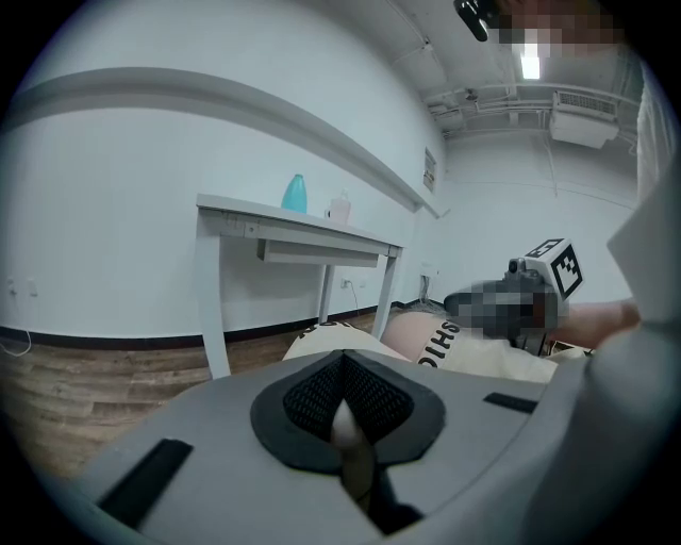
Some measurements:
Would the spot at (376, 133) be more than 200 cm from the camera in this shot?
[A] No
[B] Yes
[A] No

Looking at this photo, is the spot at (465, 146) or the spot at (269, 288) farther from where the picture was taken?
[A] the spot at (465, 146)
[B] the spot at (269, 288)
[A] the spot at (465, 146)

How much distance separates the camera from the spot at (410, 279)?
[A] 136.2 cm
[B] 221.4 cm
[B] 221.4 cm

